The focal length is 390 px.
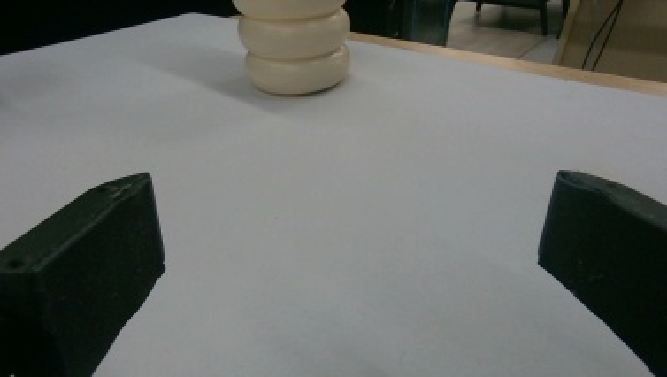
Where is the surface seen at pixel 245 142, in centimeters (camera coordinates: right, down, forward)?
(-6.6, -3.5, 28.8)

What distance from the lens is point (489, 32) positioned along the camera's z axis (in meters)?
3.08

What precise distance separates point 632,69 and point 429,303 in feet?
4.67

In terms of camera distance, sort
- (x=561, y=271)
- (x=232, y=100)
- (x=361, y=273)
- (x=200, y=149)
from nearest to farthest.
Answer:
(x=561, y=271), (x=361, y=273), (x=200, y=149), (x=232, y=100)

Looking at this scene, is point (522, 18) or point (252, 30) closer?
point (252, 30)

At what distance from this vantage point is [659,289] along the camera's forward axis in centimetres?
6.8

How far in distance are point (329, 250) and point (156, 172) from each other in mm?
141

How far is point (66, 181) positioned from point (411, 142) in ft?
0.78

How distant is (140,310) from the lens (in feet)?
0.54

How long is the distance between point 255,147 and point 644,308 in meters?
0.24

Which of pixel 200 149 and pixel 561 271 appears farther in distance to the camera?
pixel 200 149

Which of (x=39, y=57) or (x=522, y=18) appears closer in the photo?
(x=39, y=57)

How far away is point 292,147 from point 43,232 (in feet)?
0.73

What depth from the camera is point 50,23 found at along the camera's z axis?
2.151ft

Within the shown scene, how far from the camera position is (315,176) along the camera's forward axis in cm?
24.8

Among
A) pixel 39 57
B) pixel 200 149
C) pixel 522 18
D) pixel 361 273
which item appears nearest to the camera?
pixel 361 273

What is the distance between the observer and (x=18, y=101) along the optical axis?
366 mm

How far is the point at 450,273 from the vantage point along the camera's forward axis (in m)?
0.18

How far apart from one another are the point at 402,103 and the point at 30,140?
306 mm

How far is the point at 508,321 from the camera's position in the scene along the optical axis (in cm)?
15.7

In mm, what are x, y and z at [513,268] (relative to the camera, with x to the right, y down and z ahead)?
(84, 37, 180)

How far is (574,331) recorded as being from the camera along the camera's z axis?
0.15 m

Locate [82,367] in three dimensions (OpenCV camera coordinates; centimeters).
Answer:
(-4.1, 2.9, 6.1)
